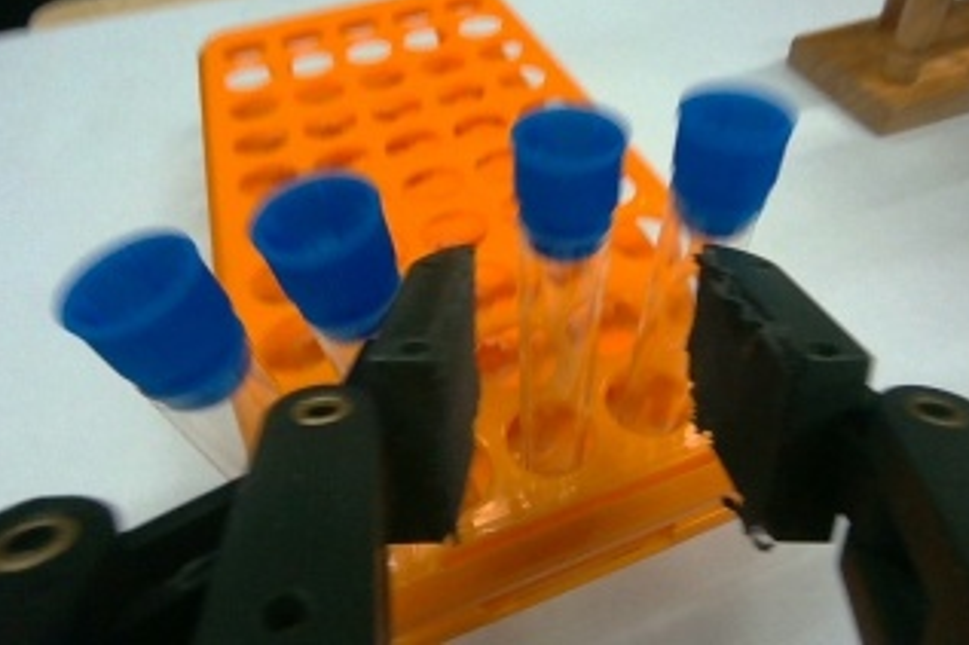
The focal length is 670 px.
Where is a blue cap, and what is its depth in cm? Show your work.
Pixel: (142, 282)
Opposite edges: (116, 372), (211, 277)
Span in pixels = √((211 − 116)² + (372 − 277)²) = 134 px
True span ≈ 1.5 cm
Distance = focal length × true span / span in pixels = 670 × 1.5 / 134 = 7.5 cm
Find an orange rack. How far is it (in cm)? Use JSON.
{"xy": [380, 87], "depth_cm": 24.5}
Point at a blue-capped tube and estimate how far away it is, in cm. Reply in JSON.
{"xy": [567, 139], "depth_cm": 8.8}
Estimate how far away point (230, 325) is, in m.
0.072
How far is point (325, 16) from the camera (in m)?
0.275
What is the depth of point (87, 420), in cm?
20.2
